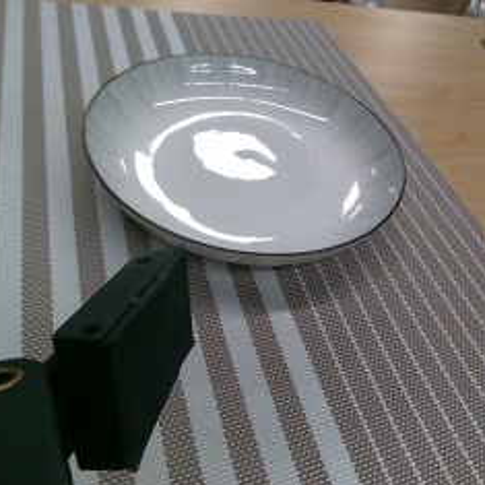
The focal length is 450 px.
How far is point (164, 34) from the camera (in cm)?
36.0
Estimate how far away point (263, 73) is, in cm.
31.0
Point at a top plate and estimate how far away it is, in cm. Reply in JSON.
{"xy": [244, 159], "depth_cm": 27.8}
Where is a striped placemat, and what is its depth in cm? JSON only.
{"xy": [358, 389], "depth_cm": 20.1}
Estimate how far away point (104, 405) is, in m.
0.065
